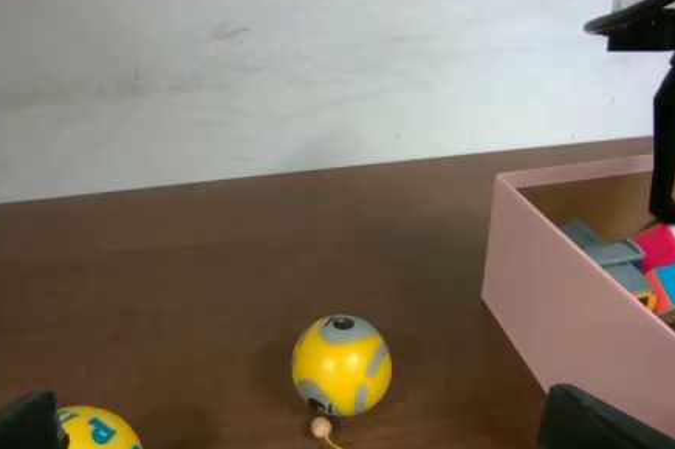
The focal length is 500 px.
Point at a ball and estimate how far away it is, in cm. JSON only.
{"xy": [341, 358], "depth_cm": 27.0}
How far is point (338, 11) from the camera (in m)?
0.537
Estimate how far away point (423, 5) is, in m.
0.539
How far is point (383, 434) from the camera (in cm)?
28.7
